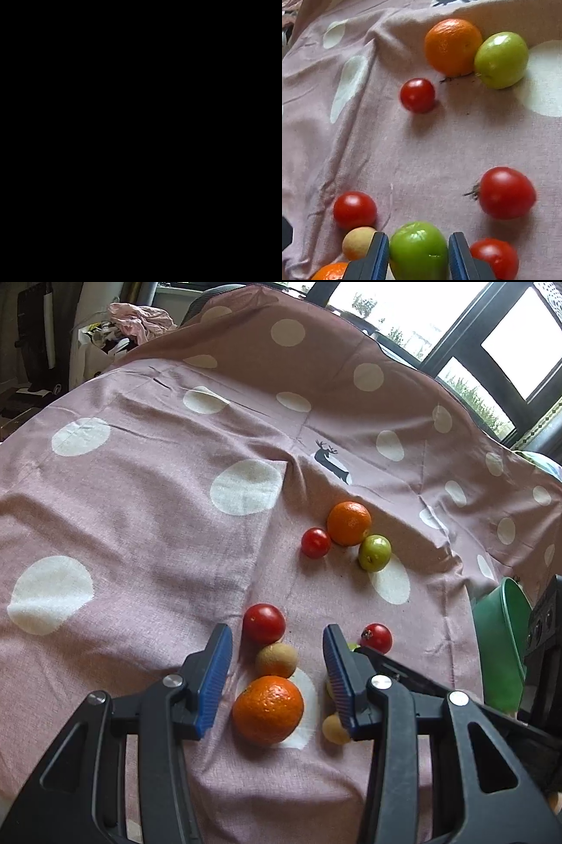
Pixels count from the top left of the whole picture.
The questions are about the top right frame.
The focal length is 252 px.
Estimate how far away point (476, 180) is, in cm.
14.8
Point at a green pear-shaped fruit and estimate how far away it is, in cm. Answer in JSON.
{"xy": [420, 264], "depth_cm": 11.0}
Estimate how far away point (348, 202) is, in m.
0.161
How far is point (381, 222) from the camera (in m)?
0.170
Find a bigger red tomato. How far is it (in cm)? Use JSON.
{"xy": [506, 192], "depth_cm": 11.6}
